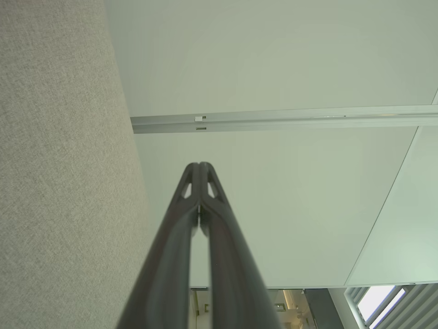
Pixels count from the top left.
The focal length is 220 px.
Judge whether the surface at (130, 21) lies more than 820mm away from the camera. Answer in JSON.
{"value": false}

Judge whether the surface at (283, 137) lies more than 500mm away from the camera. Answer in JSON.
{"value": true}

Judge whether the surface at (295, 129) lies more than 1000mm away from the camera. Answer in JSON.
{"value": false}

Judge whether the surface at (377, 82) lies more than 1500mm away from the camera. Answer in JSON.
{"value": false}

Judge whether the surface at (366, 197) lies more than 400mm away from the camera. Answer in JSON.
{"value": true}

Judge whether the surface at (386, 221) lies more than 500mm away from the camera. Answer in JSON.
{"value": true}

